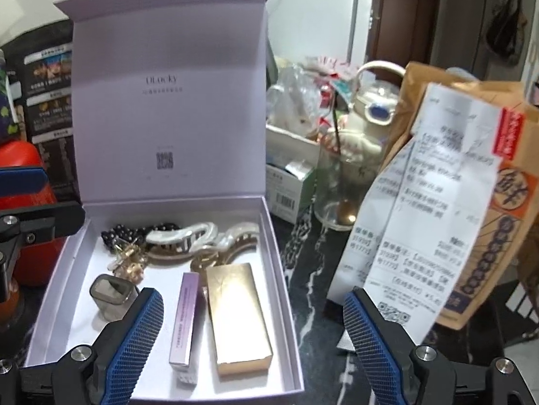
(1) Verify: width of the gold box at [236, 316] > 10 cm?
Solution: No
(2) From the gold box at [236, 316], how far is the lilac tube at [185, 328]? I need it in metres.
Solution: Approximately 0.047 m.
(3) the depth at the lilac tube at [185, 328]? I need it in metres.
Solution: The camera is 0.217 m from the lilac tube at [185, 328].
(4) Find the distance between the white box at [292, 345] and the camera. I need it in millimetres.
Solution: Roughly 214 mm from the viewpoint.
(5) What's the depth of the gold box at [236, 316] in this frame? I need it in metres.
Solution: About 0.243 m from the camera.
